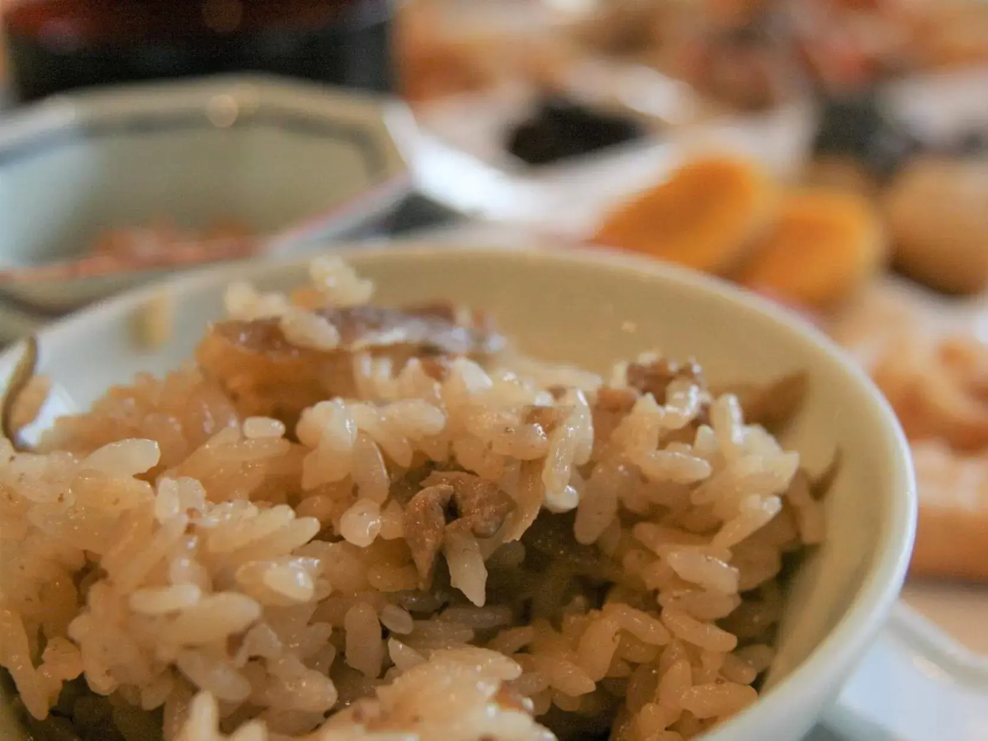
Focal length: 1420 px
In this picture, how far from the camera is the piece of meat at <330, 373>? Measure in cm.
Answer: approx. 18.8 cm
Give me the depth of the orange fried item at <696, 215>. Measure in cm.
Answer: approx. 29.8 cm
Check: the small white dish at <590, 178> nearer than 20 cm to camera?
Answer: nope
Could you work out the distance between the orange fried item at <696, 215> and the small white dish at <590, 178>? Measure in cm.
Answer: approx. 5.6 cm
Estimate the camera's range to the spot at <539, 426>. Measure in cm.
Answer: approx. 17.5 cm
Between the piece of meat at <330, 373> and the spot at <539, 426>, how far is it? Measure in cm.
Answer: approx. 3.1 cm
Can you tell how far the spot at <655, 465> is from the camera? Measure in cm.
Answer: approx. 17.6 cm
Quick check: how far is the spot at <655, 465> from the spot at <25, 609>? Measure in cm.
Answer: approx. 7.8 cm
